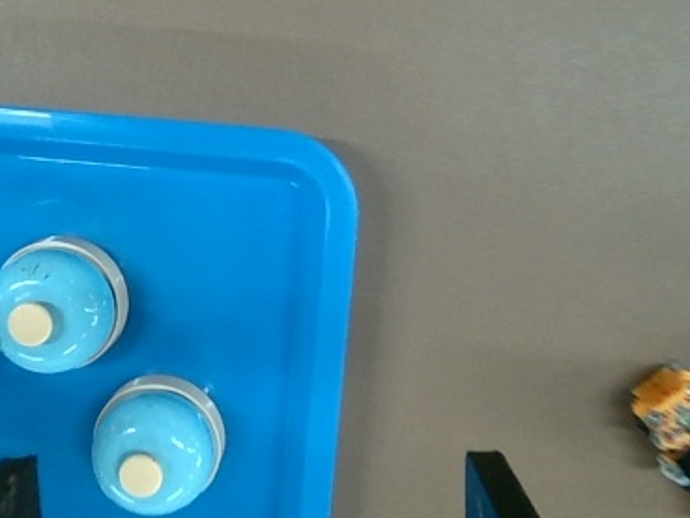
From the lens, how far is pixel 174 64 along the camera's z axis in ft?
1.095

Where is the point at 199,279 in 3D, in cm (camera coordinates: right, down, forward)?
(-7.2, 1.0, 35.2)

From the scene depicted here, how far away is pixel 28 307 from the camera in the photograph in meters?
0.310

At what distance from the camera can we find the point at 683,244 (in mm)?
352

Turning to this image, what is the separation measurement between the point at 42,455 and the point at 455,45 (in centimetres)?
29.1

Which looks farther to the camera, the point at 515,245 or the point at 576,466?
the point at 576,466

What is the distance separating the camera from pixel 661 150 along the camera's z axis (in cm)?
34.3

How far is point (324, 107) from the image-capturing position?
0.338 metres

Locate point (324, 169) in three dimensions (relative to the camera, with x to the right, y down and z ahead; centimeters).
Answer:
(-0.9, -3.9, 31.2)

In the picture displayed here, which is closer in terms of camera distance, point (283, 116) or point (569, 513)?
point (283, 116)

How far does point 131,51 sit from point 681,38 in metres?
0.256

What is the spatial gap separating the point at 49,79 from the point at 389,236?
0.593ft

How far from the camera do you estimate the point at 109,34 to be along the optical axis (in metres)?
0.331

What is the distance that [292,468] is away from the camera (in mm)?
360

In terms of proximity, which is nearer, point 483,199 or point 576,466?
point 483,199

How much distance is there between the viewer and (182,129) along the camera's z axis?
1.005 ft

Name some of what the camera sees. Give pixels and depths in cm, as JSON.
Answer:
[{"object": "bells", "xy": [53, 307], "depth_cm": 31.6}]

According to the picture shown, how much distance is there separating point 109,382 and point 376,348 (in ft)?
0.444
